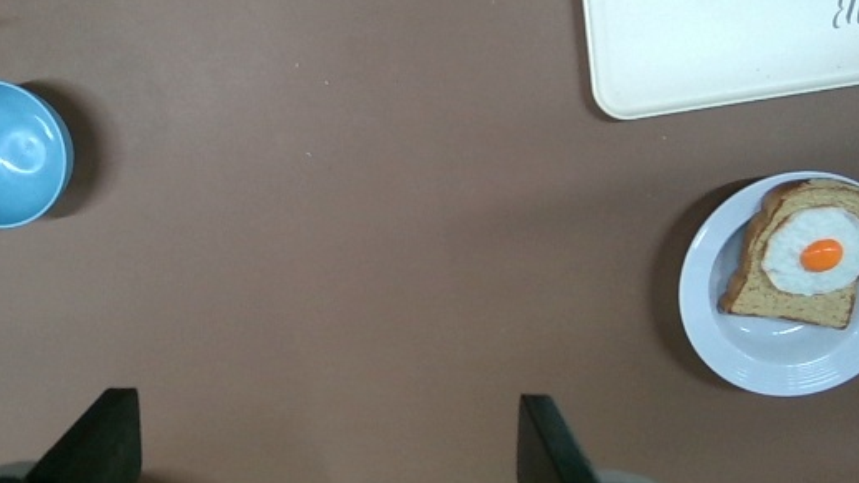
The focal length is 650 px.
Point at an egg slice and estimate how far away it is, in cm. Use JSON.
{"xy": [818, 253], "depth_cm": 57.8}
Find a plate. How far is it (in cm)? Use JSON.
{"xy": [770, 357], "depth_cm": 62.4}
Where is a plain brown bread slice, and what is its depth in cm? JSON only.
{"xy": [752, 294], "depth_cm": 58.9}
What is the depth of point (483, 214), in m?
0.633
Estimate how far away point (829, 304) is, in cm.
58.3
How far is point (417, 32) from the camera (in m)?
0.609
